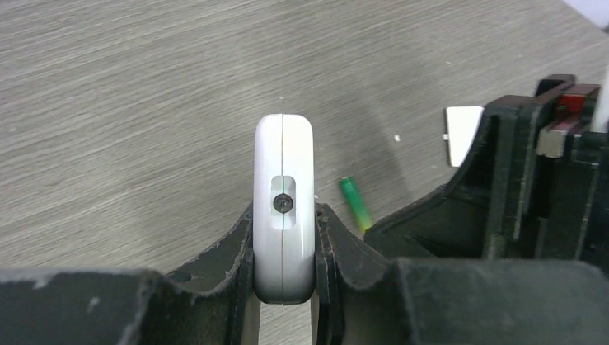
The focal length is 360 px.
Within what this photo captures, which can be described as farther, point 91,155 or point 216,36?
point 216,36

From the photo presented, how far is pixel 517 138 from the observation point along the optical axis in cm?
12.0

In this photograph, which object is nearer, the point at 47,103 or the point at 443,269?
the point at 443,269

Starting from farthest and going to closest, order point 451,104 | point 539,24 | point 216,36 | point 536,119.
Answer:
1. point 539,24
2. point 451,104
3. point 216,36
4. point 536,119

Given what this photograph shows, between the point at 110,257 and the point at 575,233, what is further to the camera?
the point at 110,257

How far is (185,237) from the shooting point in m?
0.246

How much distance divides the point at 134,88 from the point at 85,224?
0.100 meters

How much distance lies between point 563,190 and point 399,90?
0.184 metres

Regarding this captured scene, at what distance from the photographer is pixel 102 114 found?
0.245m

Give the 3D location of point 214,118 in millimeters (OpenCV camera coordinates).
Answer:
(-66, -39, 259)

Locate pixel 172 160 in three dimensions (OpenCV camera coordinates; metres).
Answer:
(-0.094, -0.008, 0.250)

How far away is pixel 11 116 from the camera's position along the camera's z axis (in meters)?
0.235

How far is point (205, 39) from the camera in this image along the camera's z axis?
0.264 metres

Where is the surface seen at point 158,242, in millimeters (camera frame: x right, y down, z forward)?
(-100, 48, 242)

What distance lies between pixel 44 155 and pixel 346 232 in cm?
22.8

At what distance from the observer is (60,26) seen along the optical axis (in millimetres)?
247

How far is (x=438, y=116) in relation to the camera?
0.292m

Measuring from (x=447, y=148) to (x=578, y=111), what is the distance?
0.165 meters

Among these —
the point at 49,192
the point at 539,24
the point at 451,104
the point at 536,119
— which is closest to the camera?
the point at 536,119

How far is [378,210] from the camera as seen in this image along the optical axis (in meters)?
0.273

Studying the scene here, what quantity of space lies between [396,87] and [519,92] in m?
0.114

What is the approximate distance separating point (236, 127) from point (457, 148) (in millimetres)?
177

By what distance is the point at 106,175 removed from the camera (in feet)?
0.792
